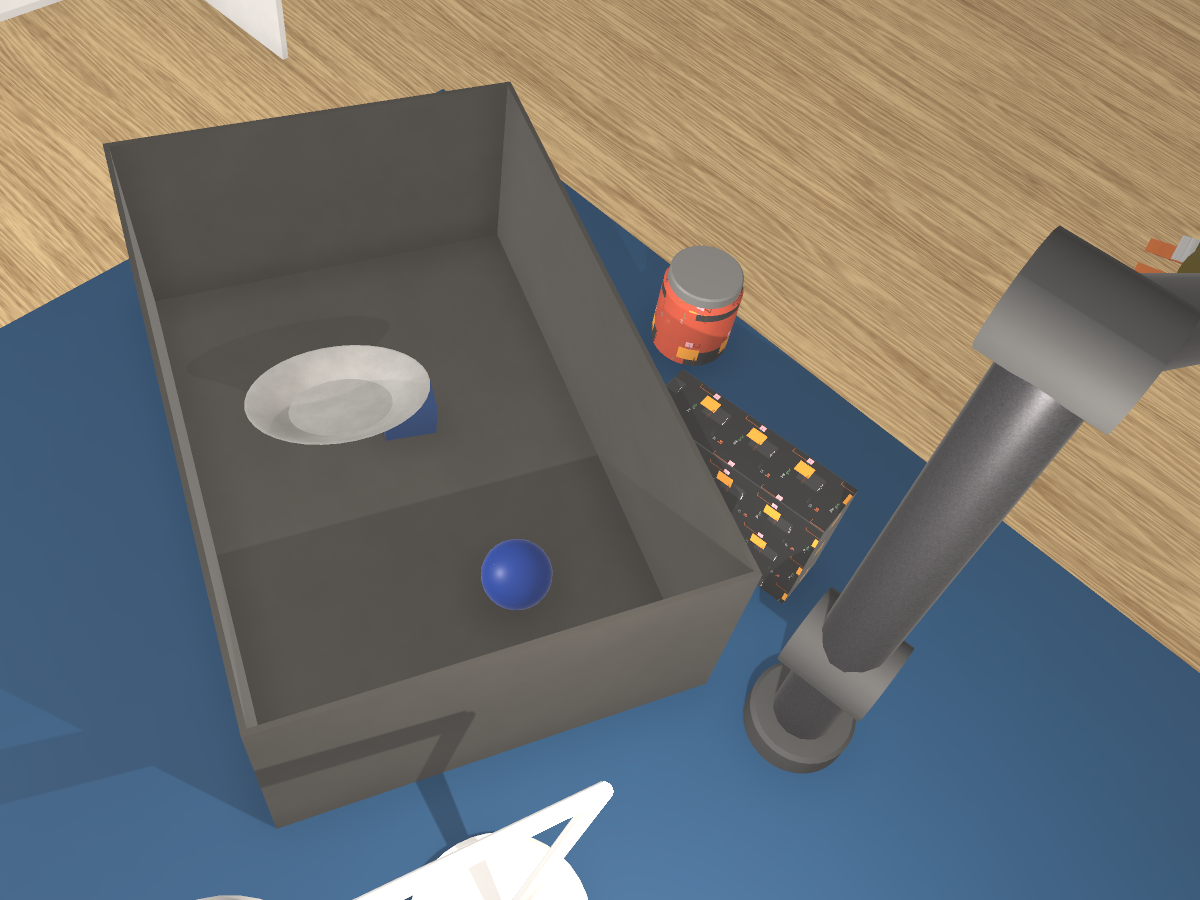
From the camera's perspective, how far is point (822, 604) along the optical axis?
0.912m

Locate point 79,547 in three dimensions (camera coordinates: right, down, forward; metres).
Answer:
(-0.488, 0.091, 1.070)

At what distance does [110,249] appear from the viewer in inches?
82.24

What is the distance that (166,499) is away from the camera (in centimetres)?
110.9

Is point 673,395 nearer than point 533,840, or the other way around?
point 533,840

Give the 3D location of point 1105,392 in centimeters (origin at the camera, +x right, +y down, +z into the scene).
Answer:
(24.6, -2.8, 55.5)

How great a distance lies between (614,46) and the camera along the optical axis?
8.525ft

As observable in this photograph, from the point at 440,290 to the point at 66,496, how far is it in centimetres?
44.7

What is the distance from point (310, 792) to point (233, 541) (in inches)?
11.20

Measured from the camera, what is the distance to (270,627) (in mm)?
1047

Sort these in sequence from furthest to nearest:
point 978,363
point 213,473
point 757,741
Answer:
point 978,363 > point 213,473 > point 757,741

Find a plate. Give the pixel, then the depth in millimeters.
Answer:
(337, 394), 1138 millimeters

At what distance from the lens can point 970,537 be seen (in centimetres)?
70.9

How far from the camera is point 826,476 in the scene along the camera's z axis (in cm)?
104.5

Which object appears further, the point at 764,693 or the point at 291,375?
the point at 291,375

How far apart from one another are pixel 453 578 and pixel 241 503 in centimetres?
22.1

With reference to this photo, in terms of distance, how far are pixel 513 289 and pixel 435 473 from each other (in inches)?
10.44

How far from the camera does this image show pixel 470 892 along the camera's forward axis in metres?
0.926
